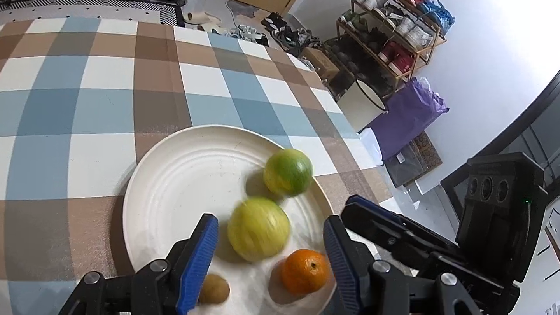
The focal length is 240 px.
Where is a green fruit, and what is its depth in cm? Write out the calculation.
Location: (288, 171)
Opposite edges: (263, 173), (313, 173)
Apparent span = 313 - 263 = 50 px
Real span ≈ 4.7 cm
Depth = focal length · real span / apparent span = 240 · 4.7 / 50 = 22.6 cm
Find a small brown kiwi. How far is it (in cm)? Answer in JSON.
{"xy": [214, 289], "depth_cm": 14.0}
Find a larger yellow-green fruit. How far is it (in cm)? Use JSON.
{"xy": [259, 229], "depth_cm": 16.8}
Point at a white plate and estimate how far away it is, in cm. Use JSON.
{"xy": [169, 186], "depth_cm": 18.8}
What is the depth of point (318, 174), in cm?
31.4
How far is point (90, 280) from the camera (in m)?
0.061
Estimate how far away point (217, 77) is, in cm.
32.4
